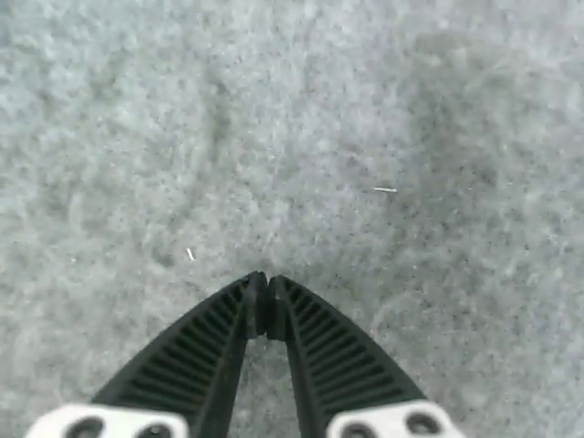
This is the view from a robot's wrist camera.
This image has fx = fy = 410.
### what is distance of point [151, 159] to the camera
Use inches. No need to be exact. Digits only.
5

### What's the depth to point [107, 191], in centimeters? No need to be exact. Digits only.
13

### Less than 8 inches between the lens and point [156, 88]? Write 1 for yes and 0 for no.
1

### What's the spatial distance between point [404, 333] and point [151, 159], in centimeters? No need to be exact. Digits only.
10

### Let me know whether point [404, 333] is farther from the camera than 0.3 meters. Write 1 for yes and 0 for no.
0

